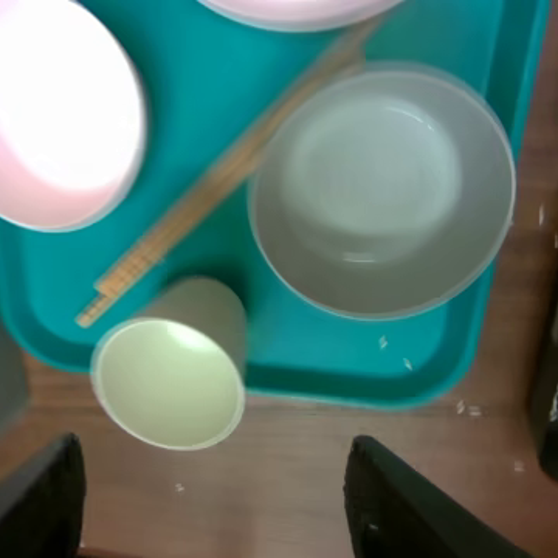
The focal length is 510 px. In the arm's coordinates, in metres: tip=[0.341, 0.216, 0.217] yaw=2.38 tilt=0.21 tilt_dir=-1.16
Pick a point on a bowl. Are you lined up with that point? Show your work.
Bowl: pixel (380, 199)
Spot straight below the gripper: (282, 223)
Gap right in the image ≈ 0.053 m
Gap up in the image ≈ 0.010 m
Image right, in the arm's axes = (cos(yaw), sin(yaw)) = (cos(2.38), sin(2.38)) = (-0.724, 0.690)
Image up, in the arm's axes = (-sin(yaw), cos(yaw)) = (-0.690, -0.724)
Move = gap right × image right + gap up × image up = 0.053 × (-0.724, 0.690) + 0.010 × (-0.690, -0.724) = (-0.045, 0.029) m
Goal = tip + move = (0.341, 0.216) + (-0.045, 0.029) = (0.296, 0.245) m
Length of the move = √((-0.045)² + 0.029²) = 0.054 m
Lined up (within 0.02 m)? 0.054 ≥ 0.02, so no
